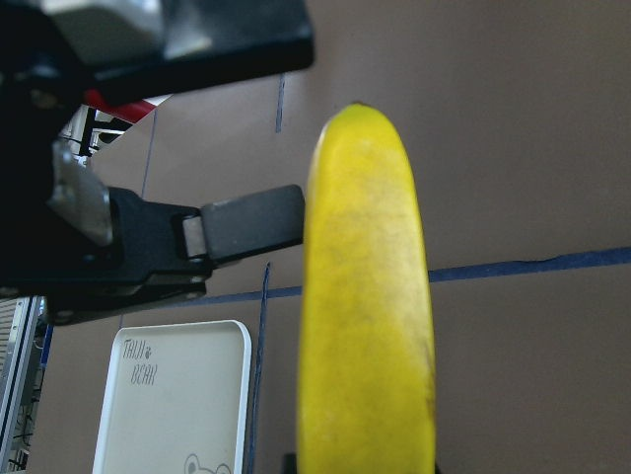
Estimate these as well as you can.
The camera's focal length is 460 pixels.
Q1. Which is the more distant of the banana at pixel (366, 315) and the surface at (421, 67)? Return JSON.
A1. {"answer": "surface at (421, 67)"}

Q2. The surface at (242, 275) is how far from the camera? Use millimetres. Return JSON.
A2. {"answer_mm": 558}

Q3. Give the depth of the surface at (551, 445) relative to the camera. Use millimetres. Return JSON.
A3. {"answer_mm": 278}

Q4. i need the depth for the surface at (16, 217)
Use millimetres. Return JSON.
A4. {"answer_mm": 109}

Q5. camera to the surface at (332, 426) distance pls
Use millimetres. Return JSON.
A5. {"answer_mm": 101}

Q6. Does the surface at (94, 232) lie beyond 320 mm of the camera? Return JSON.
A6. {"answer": false}

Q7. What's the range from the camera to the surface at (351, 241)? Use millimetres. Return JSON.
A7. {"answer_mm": 112}

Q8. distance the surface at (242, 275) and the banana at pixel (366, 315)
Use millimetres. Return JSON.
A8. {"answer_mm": 464}

